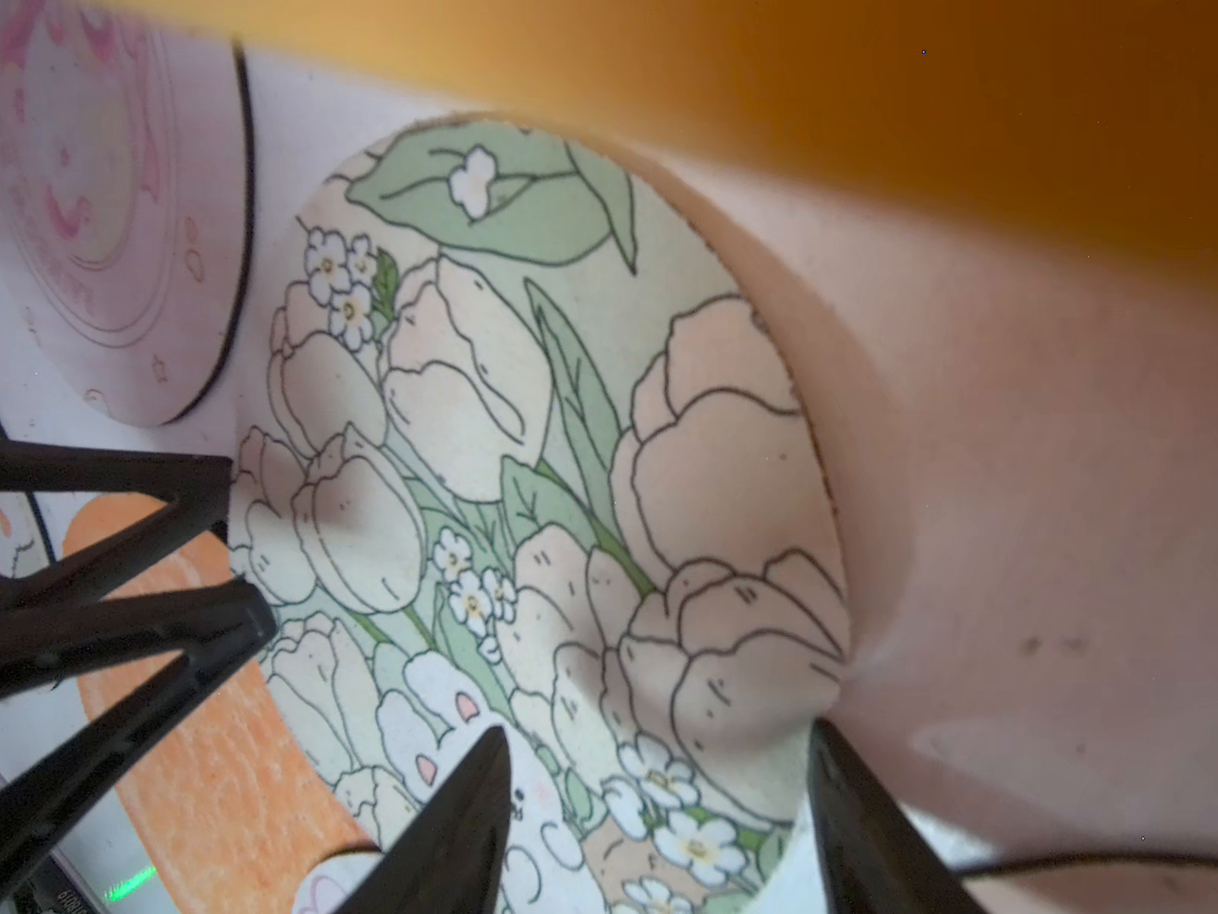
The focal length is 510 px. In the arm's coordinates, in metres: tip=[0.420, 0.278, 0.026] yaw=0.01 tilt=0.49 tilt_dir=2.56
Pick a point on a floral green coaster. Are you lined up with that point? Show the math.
Floral green coaster: at (556, 442)
Going straight down, the gripper lands at: (692, 713)
Offset right in the picture ≈ -0.029 m
Offset up in the picture ≈ 0.050 m
Picture right, in the arm's axes = (cos(yaw), sin(yaw)) = (cos(0.01), sin(0.01)) = (1.000, 0.010)
Picture up, in the arm's axes = (-sin(yaw), cos(yaw)) = (-0.010, 1.000)
Move = offset right × picture right + offset up × picture up = -0.029 × (1.000, 0.010) + 0.050 × (-0.010, 1.000) = (-0.030, 0.050) m
Target = tip + move = (0.420, 0.278) + (-0.030, 0.050) = (0.390, 0.328) m
Distance to move = √((-0.030)² + 0.050²) = 0.058 m
Lined up (within 0.02 m)? 0.058 ≥ 0.02, so no
